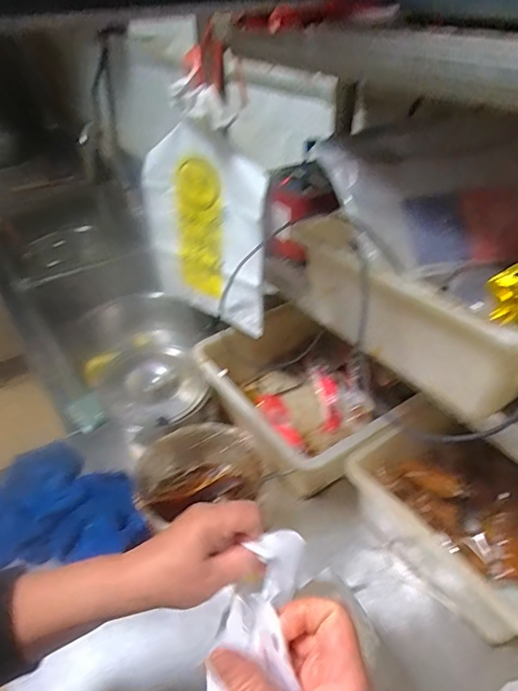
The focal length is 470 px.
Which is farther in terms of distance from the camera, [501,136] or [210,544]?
[501,136]

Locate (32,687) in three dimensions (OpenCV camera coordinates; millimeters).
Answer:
(-250, 376, 513)

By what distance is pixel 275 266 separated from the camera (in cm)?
67.8

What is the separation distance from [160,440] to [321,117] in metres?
0.853

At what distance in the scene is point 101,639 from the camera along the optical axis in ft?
1.807

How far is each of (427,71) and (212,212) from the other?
0.396m

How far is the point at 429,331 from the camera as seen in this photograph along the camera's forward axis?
41.6 cm

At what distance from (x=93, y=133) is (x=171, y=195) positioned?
1125 mm

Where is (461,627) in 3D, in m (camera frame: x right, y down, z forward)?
(0.248, 0.344, 0.569)

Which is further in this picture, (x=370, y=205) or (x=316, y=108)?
(x=316, y=108)

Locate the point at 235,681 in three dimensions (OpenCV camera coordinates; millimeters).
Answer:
(-12, 167, 232)

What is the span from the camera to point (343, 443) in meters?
0.631

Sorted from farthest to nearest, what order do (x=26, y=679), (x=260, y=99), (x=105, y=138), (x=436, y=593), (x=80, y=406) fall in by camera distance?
(x=105, y=138)
(x=260, y=99)
(x=80, y=406)
(x=436, y=593)
(x=26, y=679)

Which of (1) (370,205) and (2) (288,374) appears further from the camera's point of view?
(2) (288,374)

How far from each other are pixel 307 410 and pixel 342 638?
0.590m

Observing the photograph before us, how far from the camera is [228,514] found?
0.360m

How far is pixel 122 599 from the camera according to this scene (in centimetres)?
33.8

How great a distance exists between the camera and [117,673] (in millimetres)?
535

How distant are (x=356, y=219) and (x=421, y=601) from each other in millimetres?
481

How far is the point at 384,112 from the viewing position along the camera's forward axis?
2.471 feet

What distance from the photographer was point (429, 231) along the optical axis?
532 mm

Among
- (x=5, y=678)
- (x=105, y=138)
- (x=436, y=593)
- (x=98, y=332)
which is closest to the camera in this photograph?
(x=5, y=678)

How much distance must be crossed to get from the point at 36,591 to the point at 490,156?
0.638m
